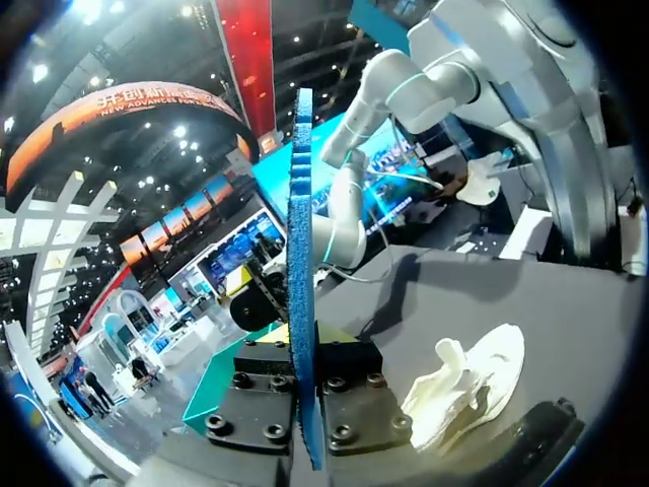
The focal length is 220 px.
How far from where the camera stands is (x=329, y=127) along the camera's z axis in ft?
7.615

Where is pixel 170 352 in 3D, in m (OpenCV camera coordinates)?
(-3.802, 2.898, 4.108)

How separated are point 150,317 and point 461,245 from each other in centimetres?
767.0

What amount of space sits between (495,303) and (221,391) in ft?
2.712

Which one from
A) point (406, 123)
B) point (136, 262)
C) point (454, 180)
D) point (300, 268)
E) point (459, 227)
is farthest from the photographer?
point (136, 262)

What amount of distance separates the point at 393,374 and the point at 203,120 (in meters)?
5.908

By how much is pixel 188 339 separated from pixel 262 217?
4.237m

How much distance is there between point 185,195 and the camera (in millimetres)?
6244

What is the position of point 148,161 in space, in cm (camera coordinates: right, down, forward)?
(-447.6, -213.8, 413.7)

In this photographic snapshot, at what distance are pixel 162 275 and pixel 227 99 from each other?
5.818m

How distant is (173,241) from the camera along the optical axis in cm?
605.2

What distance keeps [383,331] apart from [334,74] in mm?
7405

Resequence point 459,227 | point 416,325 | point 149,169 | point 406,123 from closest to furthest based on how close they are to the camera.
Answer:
point 406,123, point 416,325, point 459,227, point 149,169

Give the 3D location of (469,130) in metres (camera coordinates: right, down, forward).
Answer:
(1.057, -0.772, 1.054)

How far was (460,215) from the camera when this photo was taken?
2.299 m

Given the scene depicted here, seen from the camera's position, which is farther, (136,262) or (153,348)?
(136,262)

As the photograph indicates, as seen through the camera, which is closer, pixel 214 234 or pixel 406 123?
pixel 406 123

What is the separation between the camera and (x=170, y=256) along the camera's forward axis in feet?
19.667

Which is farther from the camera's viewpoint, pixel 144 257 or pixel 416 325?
pixel 144 257

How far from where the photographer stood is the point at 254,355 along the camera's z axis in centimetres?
7.9

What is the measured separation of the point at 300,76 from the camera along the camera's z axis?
4.932 meters

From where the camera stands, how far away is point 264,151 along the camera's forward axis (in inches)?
255.23

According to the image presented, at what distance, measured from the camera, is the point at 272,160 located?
2.179 metres
